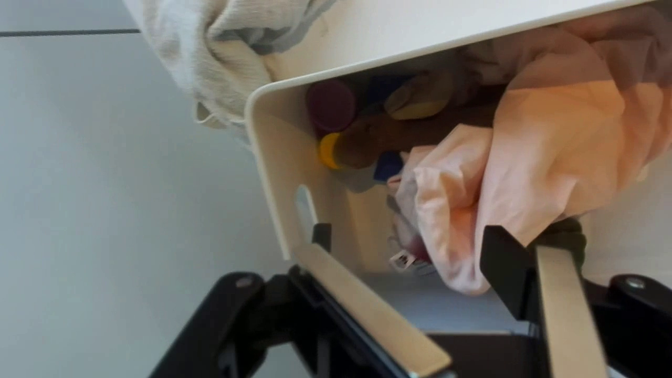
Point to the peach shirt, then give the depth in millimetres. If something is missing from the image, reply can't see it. (x=556, y=142), 288 mm
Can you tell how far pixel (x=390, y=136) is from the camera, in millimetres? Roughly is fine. 361
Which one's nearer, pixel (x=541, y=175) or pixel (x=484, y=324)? pixel (x=541, y=175)
